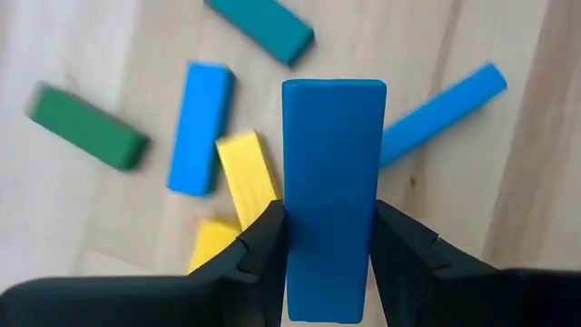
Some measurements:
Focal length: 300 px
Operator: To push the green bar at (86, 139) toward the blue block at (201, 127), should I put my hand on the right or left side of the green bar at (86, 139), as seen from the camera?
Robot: Left
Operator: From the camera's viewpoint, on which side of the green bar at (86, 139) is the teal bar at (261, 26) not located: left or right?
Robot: Left
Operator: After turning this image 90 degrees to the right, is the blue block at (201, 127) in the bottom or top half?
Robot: Top
